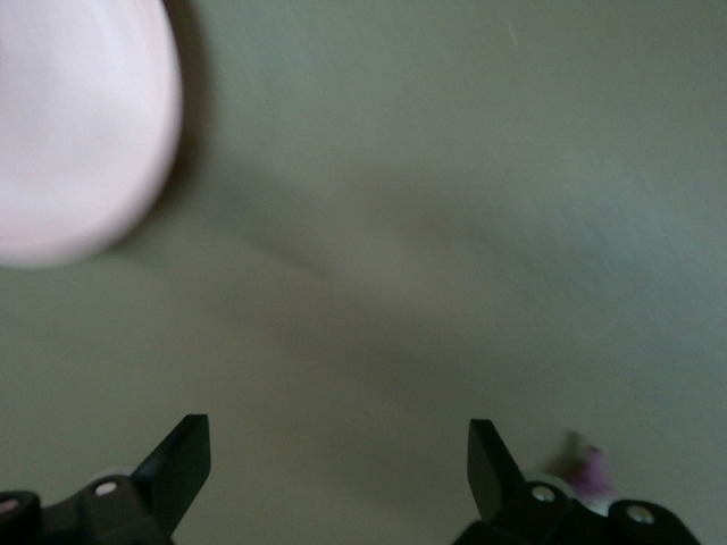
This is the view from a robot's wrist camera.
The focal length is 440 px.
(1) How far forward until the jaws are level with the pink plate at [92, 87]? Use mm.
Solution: 78
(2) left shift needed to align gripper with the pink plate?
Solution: Yes
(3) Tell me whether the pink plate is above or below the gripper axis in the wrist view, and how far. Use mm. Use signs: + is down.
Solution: -155
